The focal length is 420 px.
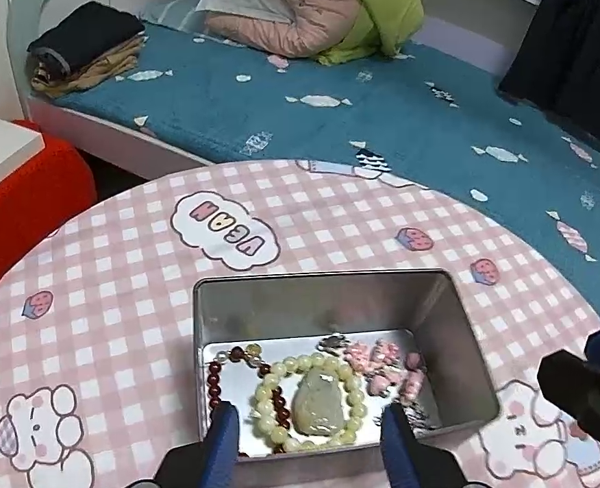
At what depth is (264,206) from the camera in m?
0.347

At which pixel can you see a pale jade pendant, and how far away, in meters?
(320,401), 0.228 meters

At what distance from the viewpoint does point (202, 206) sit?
338 mm

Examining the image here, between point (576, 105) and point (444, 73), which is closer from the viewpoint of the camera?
point (576, 105)

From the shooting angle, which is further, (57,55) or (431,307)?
(57,55)

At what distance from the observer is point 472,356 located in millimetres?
202

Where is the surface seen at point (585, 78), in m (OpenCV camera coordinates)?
(0.931, -0.593, 1.086)

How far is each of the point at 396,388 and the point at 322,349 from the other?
0.053 meters

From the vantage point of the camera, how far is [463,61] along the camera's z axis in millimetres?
1522

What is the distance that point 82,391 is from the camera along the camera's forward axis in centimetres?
22.1

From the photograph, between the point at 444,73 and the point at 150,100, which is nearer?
the point at 150,100

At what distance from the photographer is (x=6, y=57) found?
0.948 metres

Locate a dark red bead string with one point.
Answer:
(215, 384)

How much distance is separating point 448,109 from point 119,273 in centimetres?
112.7

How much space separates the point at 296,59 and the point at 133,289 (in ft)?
3.811

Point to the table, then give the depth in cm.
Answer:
(118, 347), 24.5 cm

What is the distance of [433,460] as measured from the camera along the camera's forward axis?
0.083 m

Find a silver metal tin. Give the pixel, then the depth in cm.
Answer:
(457, 340), 21.8 cm

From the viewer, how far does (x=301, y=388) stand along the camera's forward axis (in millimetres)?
233

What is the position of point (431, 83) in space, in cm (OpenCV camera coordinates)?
(42.5, -53.9, 127.3)

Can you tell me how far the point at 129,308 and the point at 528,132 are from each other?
1293 millimetres

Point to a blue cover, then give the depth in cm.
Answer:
(378,127), 101.0 cm
